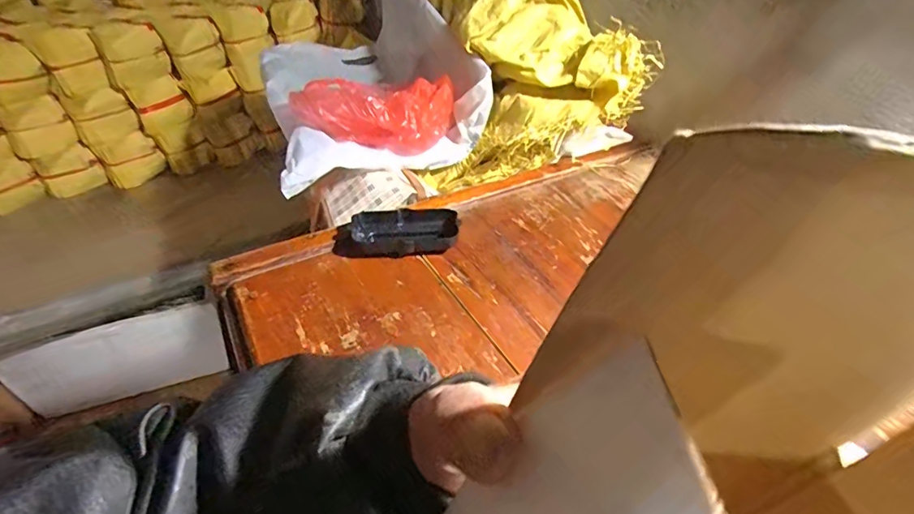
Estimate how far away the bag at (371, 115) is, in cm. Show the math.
Opposite edges: (289, 109), (454, 105)
True size ≈ 21.6 cm
Apparent size = sqrt((454 - 289)^2 + (109 - 105)^2) = 165 px
Focal length ≈ 470 px
Depth = focal length * true size / apparent size = 470 * 21.6 / 165 = 61.5 cm
